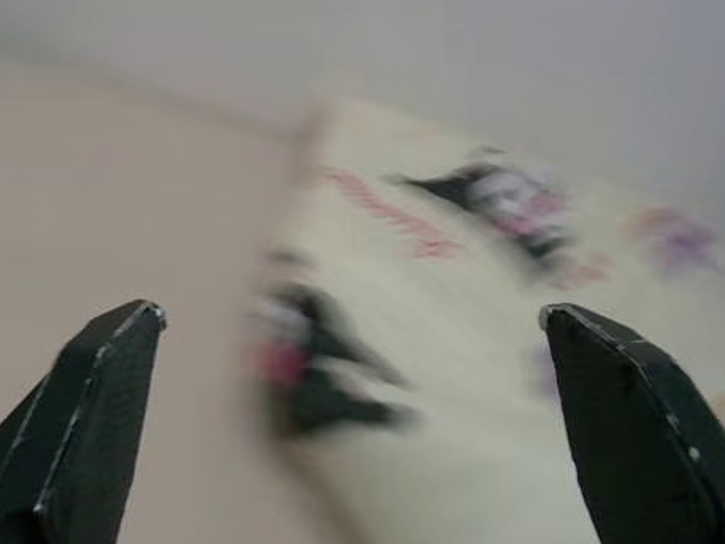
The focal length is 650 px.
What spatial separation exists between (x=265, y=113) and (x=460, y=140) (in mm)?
271

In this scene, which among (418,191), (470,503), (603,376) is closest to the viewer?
(603,376)

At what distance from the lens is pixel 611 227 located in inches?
36.26

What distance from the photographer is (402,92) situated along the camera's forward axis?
2.837 feet

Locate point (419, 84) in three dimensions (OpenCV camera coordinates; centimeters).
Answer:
(7.6, -25.1, 86.2)

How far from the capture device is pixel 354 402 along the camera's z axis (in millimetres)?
392

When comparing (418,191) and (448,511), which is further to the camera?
(418,191)

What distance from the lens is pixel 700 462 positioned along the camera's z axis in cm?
7.5

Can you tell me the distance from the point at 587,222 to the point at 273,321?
0.546 meters

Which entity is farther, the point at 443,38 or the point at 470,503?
the point at 443,38

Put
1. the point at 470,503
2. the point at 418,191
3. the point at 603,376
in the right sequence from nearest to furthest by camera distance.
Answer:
the point at 603,376, the point at 470,503, the point at 418,191

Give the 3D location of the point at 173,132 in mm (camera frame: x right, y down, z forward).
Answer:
(-238, -176, 796)

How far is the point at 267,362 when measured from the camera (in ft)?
1.541

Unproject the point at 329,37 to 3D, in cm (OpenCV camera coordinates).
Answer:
(-4.4, -30.6, 82.8)

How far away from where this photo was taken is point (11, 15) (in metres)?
0.811

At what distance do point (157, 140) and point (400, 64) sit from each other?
1.084ft

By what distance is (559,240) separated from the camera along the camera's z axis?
82.0 cm

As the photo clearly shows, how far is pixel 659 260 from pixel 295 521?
2.309 feet

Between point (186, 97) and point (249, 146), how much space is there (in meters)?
0.117

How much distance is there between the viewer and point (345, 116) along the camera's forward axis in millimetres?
874

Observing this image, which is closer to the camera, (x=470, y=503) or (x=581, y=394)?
(x=581, y=394)

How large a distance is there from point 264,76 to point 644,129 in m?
0.524

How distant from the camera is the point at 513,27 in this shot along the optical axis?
83.9 centimetres
